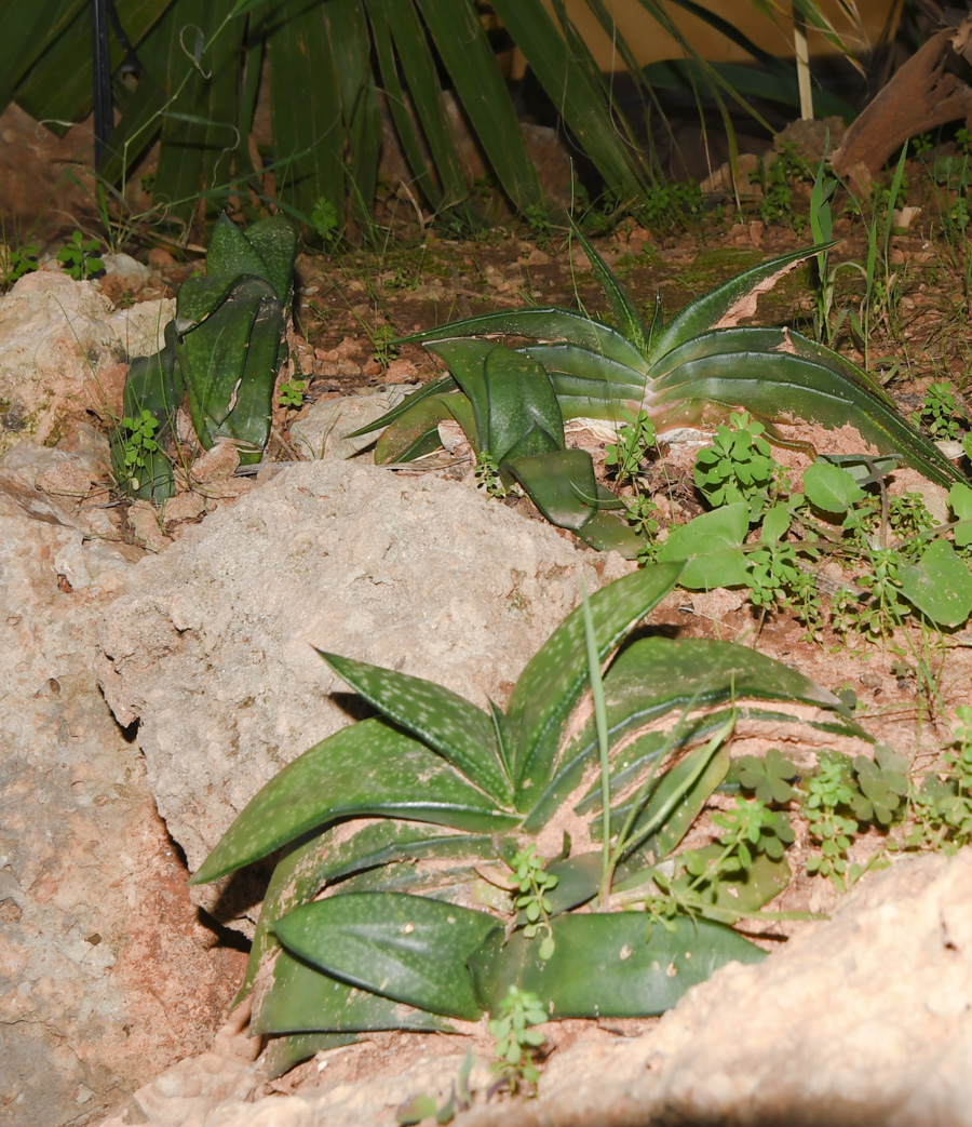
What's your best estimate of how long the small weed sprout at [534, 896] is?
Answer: Somewhere around 6.1 centimetres.
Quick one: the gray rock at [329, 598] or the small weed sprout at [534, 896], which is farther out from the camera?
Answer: The more distant is the gray rock.
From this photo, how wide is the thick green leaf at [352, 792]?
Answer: It measures about 4.7 centimetres.
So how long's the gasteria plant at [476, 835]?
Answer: I make the gasteria plant at [476, 835] about 34.5 centimetres.
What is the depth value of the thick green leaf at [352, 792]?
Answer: Looks like 81.3 centimetres.
